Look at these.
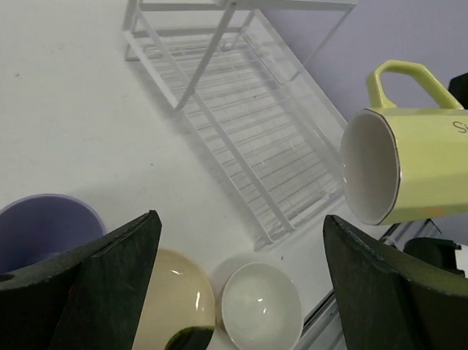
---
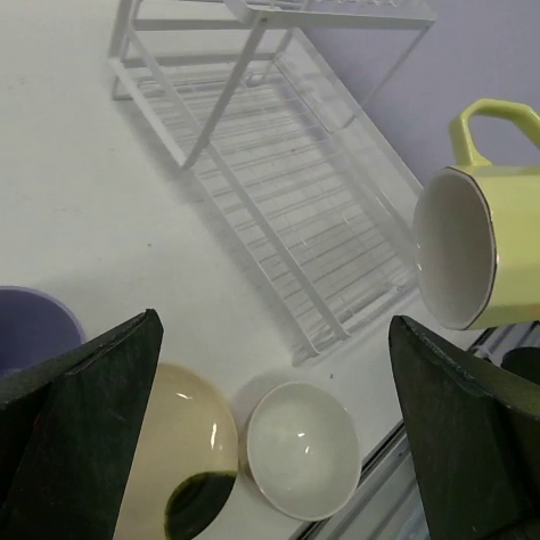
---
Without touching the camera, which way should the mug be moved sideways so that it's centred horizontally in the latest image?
Left.

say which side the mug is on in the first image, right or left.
Right.

